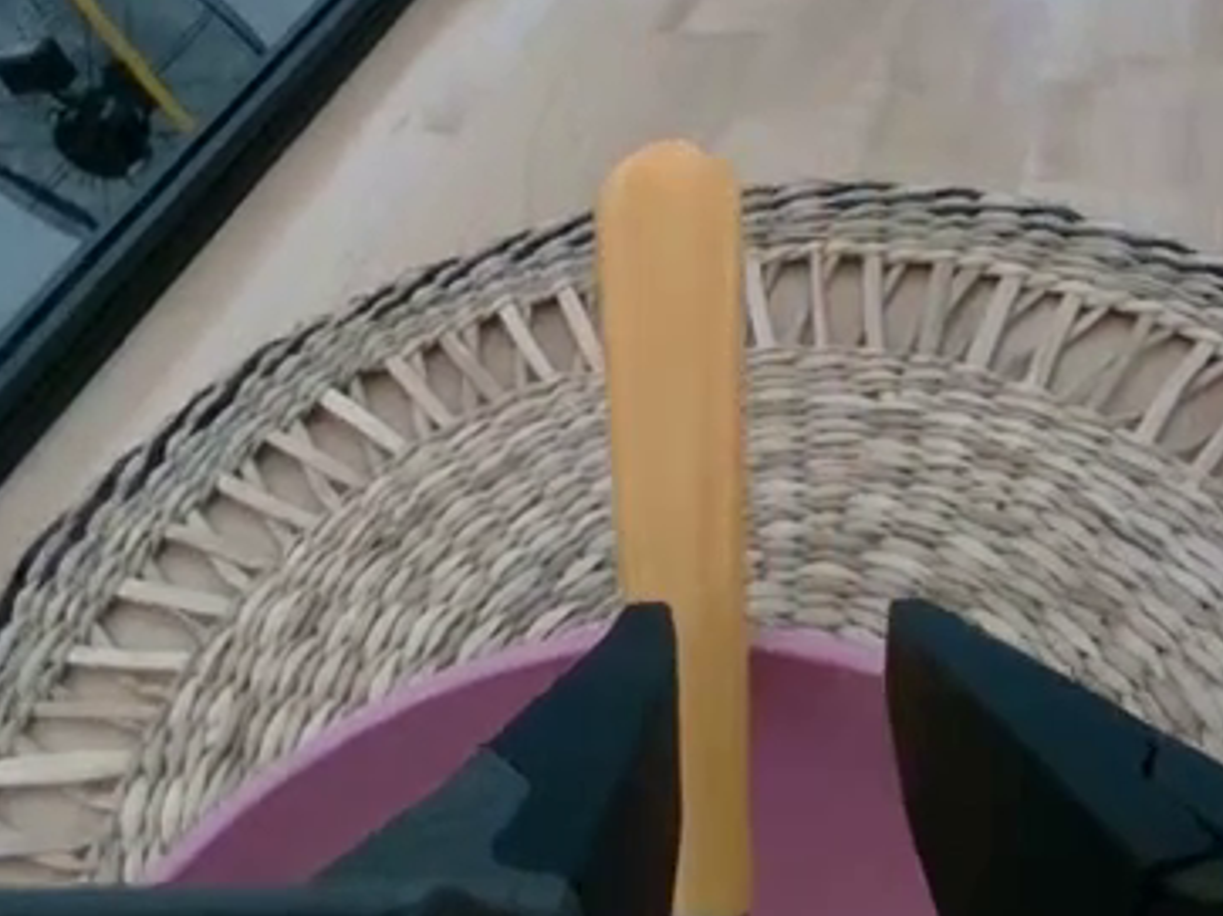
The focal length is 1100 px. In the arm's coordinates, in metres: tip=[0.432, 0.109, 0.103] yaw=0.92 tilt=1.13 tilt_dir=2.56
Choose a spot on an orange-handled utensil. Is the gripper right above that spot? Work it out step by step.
Orange-handled utensil: pixel (674, 559)
Where the gripper would land: (806, 831)
Gap right in the image ≈ -0.010 m
Gap up in the image ≈ 0.011 m
Image right, in the arm's axes = (cos(yaw), sin(yaw)) = (cos(0.92), sin(0.92)) = (0.606, 0.796)
Image up, in the arm's axes = (-sin(yaw), cos(yaw)) = (-0.796, 0.606)
Move = gap right × image right + gap up × image up = -0.010 × (0.606, 0.796) + 0.011 × (-0.796, 0.606) = (-0.015, -0.001) m
Target = tip + move = (0.432, 0.109) + (-0.015, -0.001) = (0.417, 0.108) m
Length of the move = √((-0.015)² + (-0.001)²) = 0.015 m
Lined up (within 0.02 m)? 0.015 < 0.02, so yes
